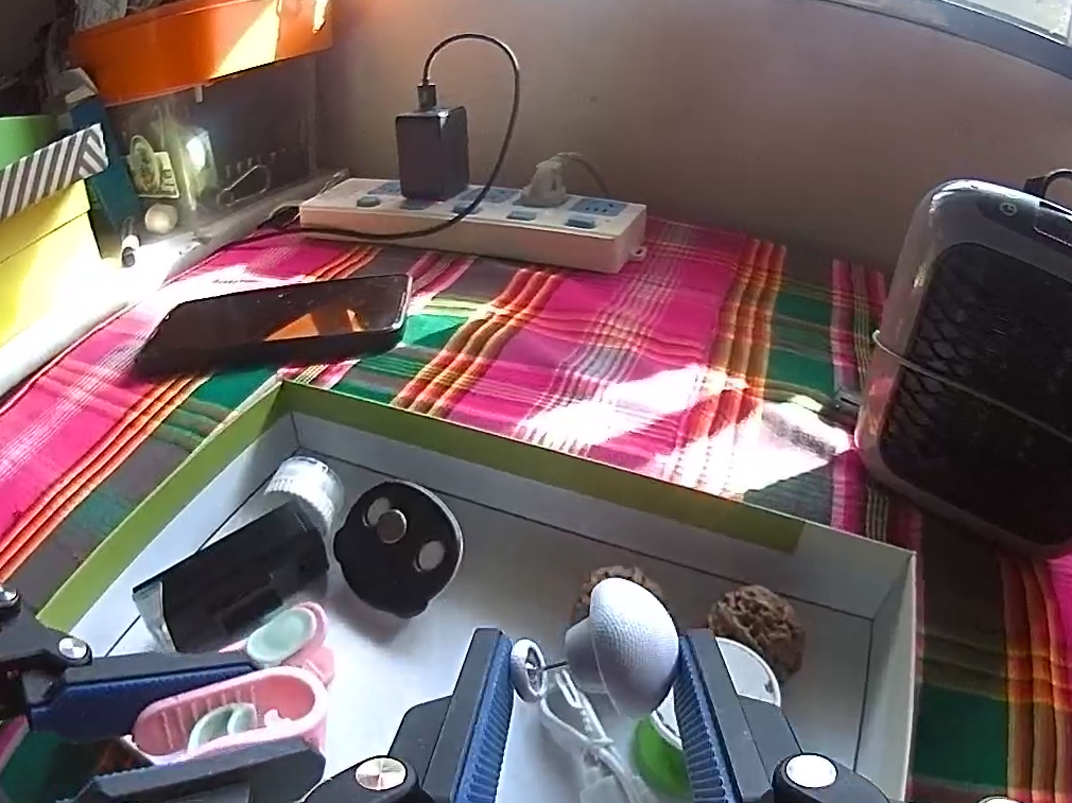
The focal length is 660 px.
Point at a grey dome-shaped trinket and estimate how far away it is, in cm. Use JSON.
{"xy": [624, 627], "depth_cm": 10.9}
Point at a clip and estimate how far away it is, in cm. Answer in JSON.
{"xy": [228, 715], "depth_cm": 12.9}
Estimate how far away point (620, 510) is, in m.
0.215
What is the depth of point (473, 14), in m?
0.457
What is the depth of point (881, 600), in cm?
19.8
